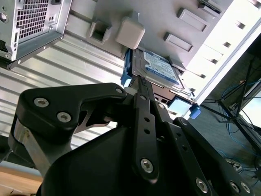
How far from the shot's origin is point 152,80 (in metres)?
0.210

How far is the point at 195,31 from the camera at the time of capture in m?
0.310

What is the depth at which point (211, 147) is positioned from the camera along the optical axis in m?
0.101

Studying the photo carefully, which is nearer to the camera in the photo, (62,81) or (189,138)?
(189,138)

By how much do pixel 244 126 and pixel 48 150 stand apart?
1255mm

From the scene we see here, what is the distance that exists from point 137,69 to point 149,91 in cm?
8.3

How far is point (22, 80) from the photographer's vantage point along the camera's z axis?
1.261ft

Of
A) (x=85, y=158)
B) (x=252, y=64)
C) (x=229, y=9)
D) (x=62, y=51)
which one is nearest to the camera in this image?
(x=85, y=158)

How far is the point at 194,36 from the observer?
0.315m

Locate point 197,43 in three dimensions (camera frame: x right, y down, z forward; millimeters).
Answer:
(136, -108, 323)

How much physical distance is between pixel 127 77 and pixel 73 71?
0.714 feet

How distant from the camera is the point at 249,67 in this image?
1.171 metres

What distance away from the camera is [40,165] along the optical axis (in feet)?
0.228

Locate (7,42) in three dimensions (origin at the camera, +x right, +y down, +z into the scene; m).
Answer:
(-0.129, -0.057, 0.169)

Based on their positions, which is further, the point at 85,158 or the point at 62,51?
the point at 62,51

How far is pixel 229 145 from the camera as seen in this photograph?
5.369 feet

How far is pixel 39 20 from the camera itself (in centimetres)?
23.6

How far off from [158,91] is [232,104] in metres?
1.408

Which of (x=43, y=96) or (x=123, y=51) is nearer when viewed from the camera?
(x=43, y=96)

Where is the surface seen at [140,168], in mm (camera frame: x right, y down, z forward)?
(4, 27, 61)

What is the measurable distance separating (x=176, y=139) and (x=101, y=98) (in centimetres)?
4.9

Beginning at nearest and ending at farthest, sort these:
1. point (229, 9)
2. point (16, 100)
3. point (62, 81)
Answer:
1. point (229, 9)
2. point (62, 81)
3. point (16, 100)

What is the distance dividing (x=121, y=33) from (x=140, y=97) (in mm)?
100
